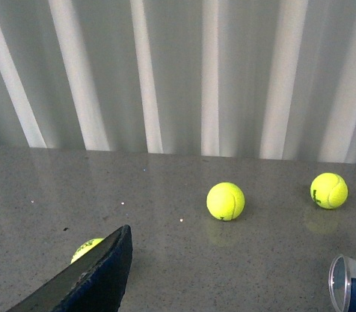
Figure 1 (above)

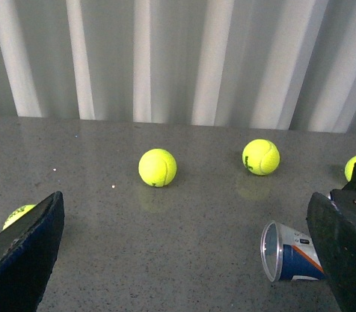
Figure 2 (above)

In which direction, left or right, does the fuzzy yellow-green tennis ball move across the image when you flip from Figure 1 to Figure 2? left
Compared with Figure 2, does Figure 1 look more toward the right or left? left
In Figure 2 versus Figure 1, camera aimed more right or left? right
